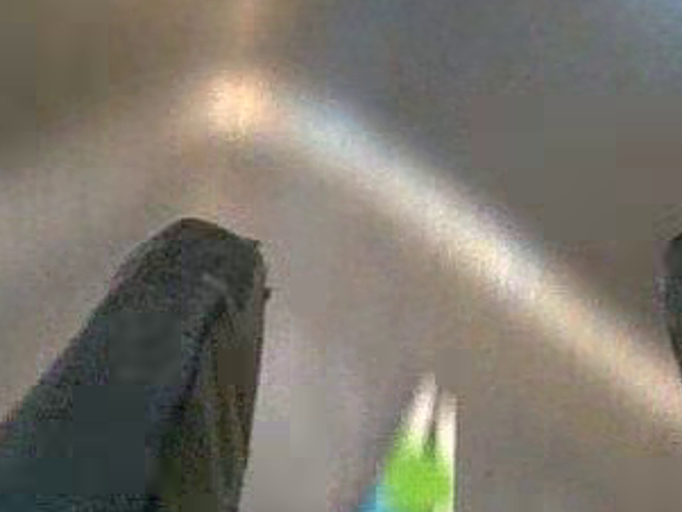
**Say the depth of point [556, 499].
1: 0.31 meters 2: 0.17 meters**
1: 0.31 meters

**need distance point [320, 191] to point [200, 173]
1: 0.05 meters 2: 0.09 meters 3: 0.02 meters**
1: 0.05 meters

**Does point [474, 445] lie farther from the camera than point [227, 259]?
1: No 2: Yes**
2: Yes

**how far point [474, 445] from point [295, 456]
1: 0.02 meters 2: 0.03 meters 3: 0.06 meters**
3: 0.06 meters

